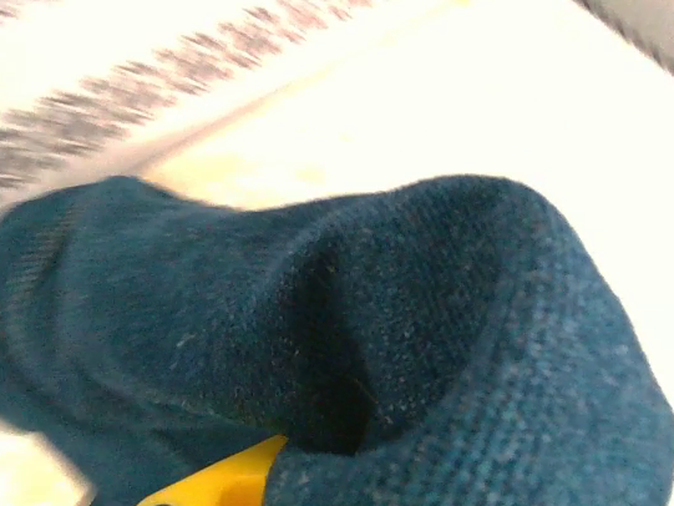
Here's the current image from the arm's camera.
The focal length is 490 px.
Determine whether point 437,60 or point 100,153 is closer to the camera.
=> point 100,153
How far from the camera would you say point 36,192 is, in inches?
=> approx. 17.0 in
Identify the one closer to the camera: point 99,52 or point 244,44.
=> point 99,52
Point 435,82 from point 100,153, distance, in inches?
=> approx. 13.9 in
